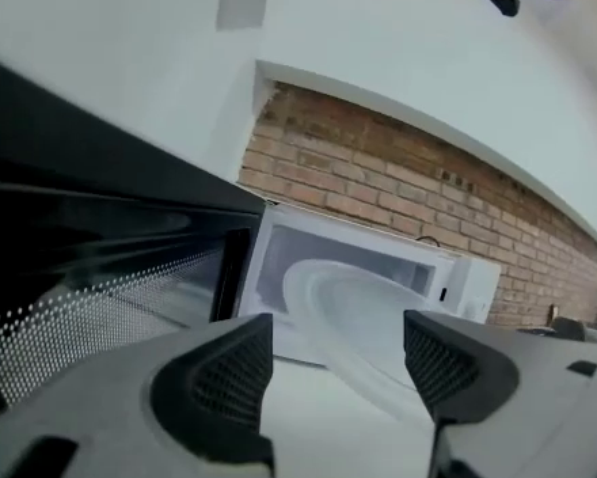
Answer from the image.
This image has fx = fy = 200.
Input: Given 200 millimeters, is the point at (411, 289) nearer the camera than that? Yes or no?
Output: no
Input: Depth estimate for the point at (419, 249), please. I need it in millimetres. Answer in a sentence.
Output: The estimated depth of the point at (419, 249) from the camera is 290 millimeters.
Input: Assess if the point at (323, 222) is at a larger distance from the camera than the point at (396, 189). Yes or no?
Output: no
Input: If you stretched a string from the point at (323, 222) straight to the point at (419, 249), how long would it be? I need it in millimetres. Answer in a sentence.
Output: The estimated distance from the point at (419, 249) to the point at (323, 222) is 162 millimeters.
Input: How far off is the point at (246, 94) from whoever took this picture? I need it in millimetres. Answer in a sentence.
Output: The point at (246, 94) has a depth from the camera of 534 millimeters.
Input: nearer the camera? the point at (276, 215) or the point at (354, 34)
Answer in a sentence.
Output: Of the point at (276, 215) and the point at (354, 34), nearest the camera position is the point at (276, 215).
